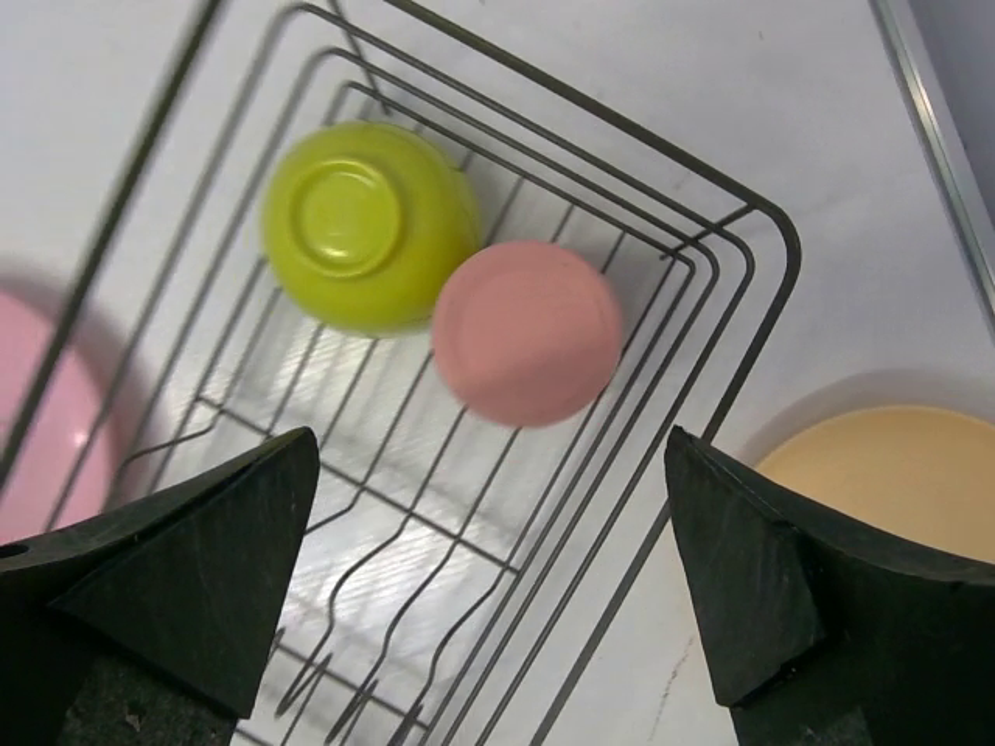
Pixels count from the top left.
<question>Looking at the picture, are the fingertips to the right or to the left of the bowl near (x=366, y=226)?</question>
<answer>right</answer>
<question>To end up at the bowl near (x=366, y=226), should the cup be nudged left or right?</question>
<answer>left</answer>
